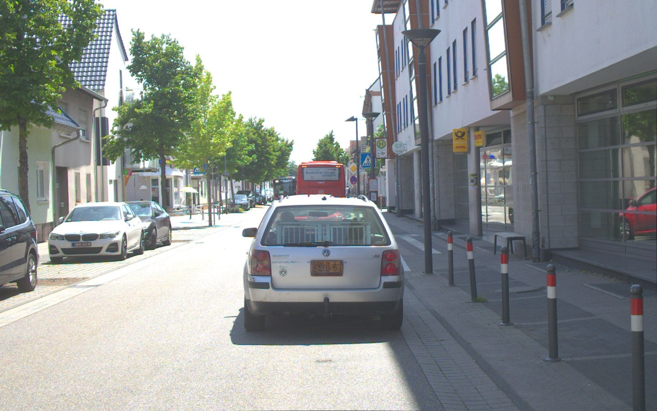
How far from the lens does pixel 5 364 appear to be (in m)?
10.9

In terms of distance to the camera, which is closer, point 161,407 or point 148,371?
point 161,407

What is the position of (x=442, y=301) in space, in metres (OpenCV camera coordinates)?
(1.56, 1.33, 15.78)

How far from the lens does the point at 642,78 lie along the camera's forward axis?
18.3m

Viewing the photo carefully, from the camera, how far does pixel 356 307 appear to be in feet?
38.3

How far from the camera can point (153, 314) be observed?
1484 centimetres

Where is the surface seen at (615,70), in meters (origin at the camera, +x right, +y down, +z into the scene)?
(4.22, -1.91, 17.15)

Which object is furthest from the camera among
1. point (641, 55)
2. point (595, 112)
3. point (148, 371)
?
point (595, 112)

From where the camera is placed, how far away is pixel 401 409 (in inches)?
320

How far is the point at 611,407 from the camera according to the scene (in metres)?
7.92

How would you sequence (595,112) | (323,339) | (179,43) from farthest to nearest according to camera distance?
(179,43)
(595,112)
(323,339)

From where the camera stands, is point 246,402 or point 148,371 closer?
point 246,402

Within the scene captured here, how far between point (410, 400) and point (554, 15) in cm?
1374

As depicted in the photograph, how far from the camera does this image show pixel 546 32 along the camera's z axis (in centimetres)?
2150

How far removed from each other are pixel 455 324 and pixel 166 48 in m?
28.7

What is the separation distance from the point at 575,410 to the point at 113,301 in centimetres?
1033

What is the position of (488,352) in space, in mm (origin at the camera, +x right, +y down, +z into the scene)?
(1516, 1401, 10945)

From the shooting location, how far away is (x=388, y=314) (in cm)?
1190

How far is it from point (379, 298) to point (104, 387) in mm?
3388

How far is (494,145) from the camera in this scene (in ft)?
119

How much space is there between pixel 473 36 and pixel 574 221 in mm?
12095

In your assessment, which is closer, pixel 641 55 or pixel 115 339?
pixel 115 339

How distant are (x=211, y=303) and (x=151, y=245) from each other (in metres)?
16.0
